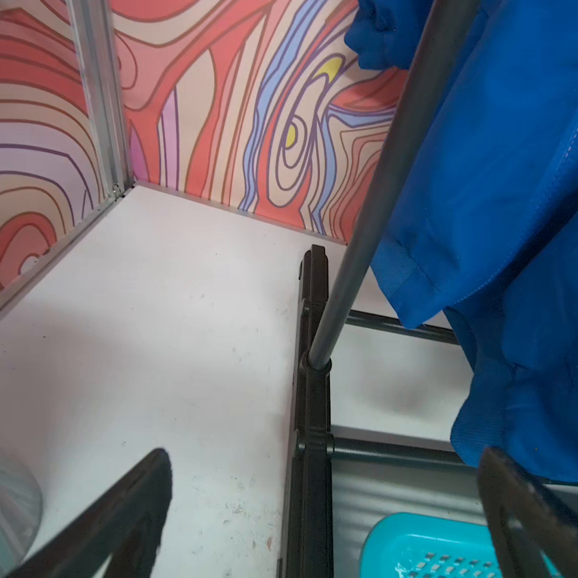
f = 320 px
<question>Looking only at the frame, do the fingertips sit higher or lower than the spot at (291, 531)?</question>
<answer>The fingertips are higher in the frame.</answer>
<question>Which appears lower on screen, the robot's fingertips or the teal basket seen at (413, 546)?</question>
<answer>The teal basket seen at (413, 546) is lower in the 2D image.</answer>
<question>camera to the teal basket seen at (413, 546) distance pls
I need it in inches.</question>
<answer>That's 8.2 inches.</answer>
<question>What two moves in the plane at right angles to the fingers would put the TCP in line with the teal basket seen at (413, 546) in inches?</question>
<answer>Roughly 2.3 inches right and 5.8 inches down.</answer>
